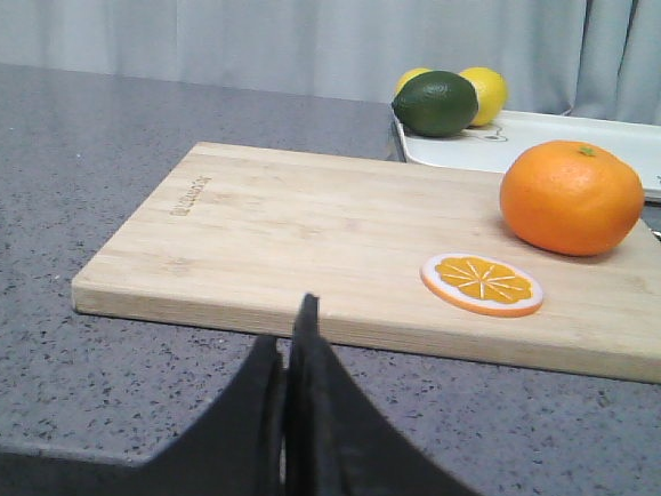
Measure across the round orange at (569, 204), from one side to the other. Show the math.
Real size ≈ 6.6 cm
Edges: (556, 252), (586, 143)
Size in the image = √((586 − 556)² + (252 − 143)²) = 113 px
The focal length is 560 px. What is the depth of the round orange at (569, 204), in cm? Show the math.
Distance = focal length × real size ÷ size in the image = 560 × 6.6 ÷ 113 = 32.7 cm
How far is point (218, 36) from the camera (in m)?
0.743
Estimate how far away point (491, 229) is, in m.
0.355
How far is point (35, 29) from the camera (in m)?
0.762
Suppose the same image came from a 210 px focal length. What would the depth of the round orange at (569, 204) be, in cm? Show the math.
Distance = focal length × real size ÷ size in the image = 210 × 6.6 ÷ 113 = 12.3 cm
